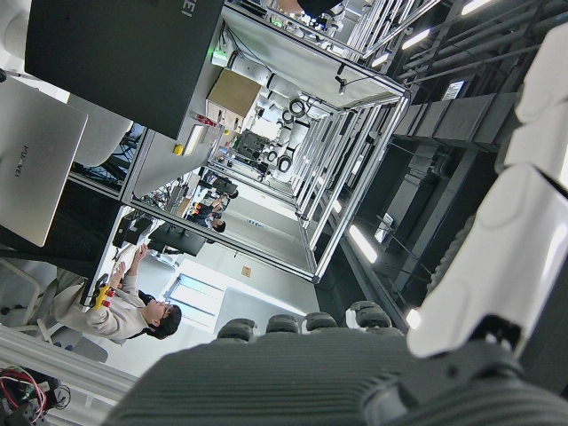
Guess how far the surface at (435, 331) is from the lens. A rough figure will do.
Roughly 102 millimetres.
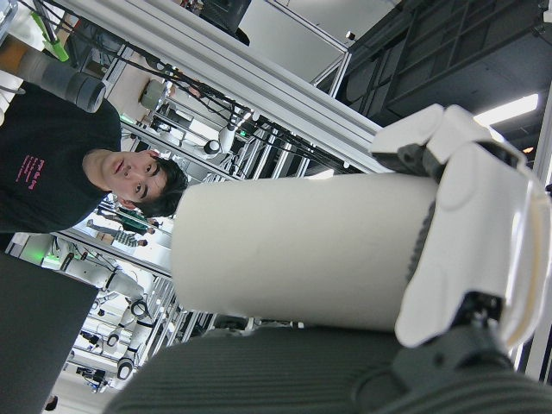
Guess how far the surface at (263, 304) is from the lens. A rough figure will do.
Roughly 128 millimetres.
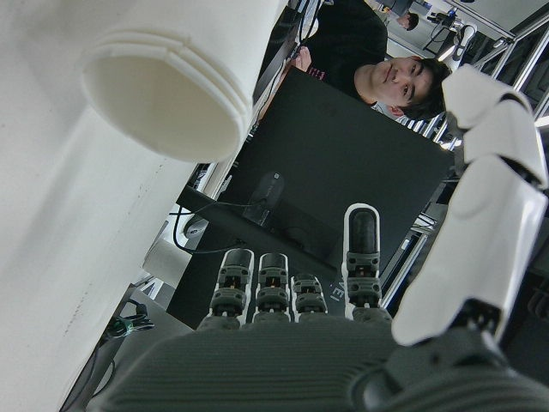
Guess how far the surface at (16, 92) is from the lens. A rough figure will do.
Roughly 181 millimetres.
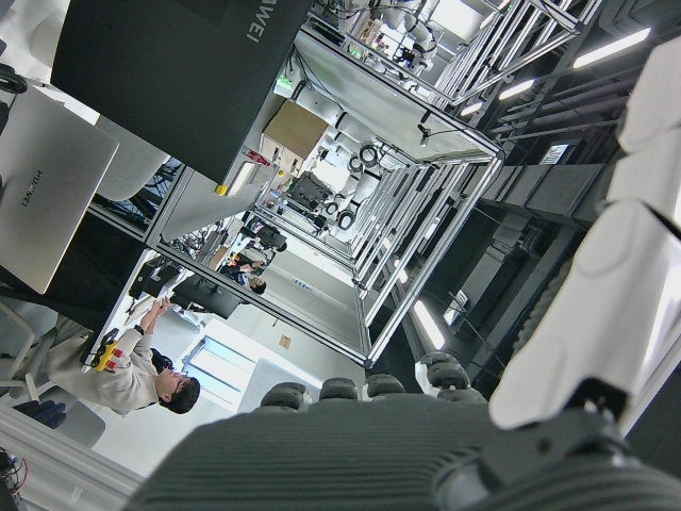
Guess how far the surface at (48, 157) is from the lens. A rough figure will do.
Roughly 872 millimetres.
